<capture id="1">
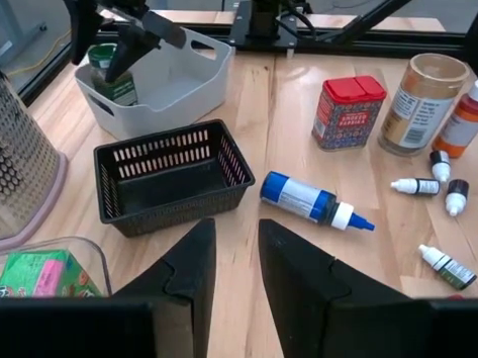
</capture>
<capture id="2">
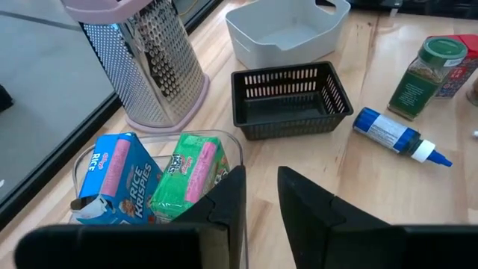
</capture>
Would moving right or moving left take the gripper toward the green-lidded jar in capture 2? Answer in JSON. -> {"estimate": "right"}
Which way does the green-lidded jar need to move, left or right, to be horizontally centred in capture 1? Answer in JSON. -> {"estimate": "right"}
